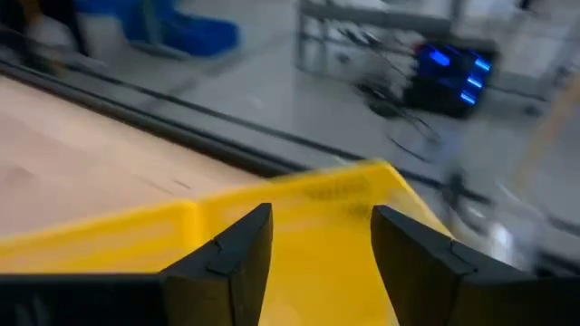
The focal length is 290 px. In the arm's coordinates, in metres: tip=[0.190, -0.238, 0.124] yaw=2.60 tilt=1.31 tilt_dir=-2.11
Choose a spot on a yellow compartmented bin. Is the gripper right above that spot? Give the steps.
Yellow compartmented bin: pixel (324, 289)
Going straight down, the gripper lands: below the picture
Offset right in the picture ≈ 0.014 m
Offset up in the picture ≈ 0.045 m
Picture right, in the arm's axes = (cos(yaw), sin(yaw)) = (cos(2.60), sin(2.60)) = (-0.857, 0.516)
Picture up, in the arm's axes = (-sin(yaw), cos(yaw)) = (-0.516, -0.857)
Move = offset right × picture right + offset up × picture up = 0.014 × (-0.857, 0.516) + 0.045 × (-0.516, -0.857) = (-0.035, -0.031) m
Goal = tip + move = (0.190, -0.238) + (-0.035, -0.031) = (0.155, -0.269) m
Distance to move = √((-0.035)² + (-0.031)²) = 0.047 m
Lined up (within 0.02 m)? 0.047 ≥ 0.02, so no
